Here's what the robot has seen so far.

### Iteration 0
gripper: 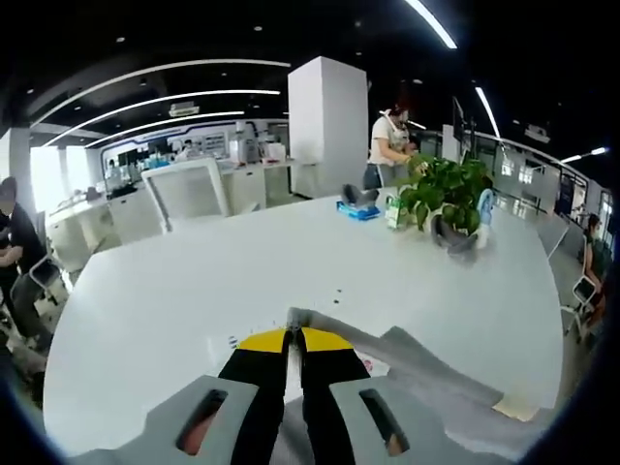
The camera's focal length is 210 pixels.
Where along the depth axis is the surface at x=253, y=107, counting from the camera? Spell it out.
Five hundred fifty centimetres

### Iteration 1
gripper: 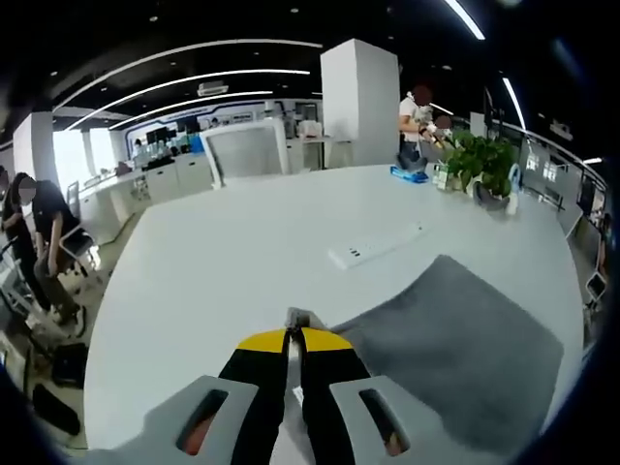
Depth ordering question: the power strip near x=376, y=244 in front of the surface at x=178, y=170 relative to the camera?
Yes
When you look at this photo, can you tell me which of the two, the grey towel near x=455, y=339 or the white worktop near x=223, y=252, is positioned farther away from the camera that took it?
The white worktop
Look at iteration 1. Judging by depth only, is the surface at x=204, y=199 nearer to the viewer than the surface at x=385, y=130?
Yes
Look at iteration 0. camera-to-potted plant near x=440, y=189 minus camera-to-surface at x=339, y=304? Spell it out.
Sixteen centimetres
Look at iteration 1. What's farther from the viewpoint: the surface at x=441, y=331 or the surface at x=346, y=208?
The surface at x=346, y=208
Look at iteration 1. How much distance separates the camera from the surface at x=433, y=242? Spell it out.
Thirty-seven centimetres
